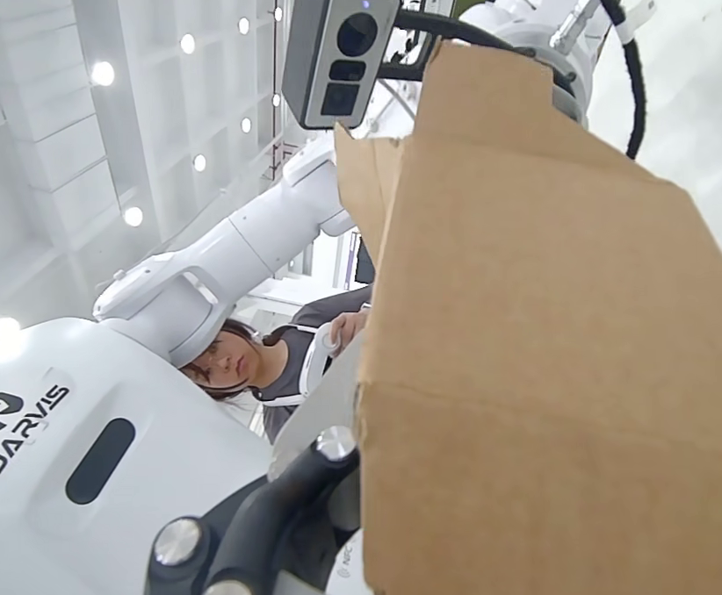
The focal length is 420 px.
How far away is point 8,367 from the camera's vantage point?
342 millimetres

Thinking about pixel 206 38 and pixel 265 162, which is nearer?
pixel 206 38

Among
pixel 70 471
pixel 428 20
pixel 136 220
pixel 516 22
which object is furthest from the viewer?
pixel 136 220

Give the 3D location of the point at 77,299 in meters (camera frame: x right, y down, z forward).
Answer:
(-3.167, 0.028, 4.836)

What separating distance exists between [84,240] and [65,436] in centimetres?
537.3

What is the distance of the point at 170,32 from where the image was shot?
204.68 inches

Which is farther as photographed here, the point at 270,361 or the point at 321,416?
the point at 270,361

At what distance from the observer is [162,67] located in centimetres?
516.2

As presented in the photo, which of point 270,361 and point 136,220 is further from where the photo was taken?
point 136,220

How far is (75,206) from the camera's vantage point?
471.7 cm

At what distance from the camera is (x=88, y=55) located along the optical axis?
4721 mm

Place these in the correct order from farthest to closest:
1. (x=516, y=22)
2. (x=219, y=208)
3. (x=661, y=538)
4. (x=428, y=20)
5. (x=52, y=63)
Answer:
(x=219, y=208) > (x=52, y=63) > (x=516, y=22) > (x=428, y=20) > (x=661, y=538)

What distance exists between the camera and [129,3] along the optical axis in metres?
4.585

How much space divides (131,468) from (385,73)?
333mm

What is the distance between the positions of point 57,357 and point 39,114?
5.238 metres

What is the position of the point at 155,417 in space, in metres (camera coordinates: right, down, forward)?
(-0.177, 0.103, 0.363)

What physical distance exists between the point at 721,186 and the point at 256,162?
7403mm

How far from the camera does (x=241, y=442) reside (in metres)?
0.409

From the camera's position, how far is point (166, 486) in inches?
13.23

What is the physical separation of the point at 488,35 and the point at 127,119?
18.817 ft

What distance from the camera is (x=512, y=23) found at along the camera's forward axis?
0.243 meters

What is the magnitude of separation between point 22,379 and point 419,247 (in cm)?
37.6

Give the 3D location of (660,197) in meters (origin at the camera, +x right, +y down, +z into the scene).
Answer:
(0.070, -0.024, 0.092)
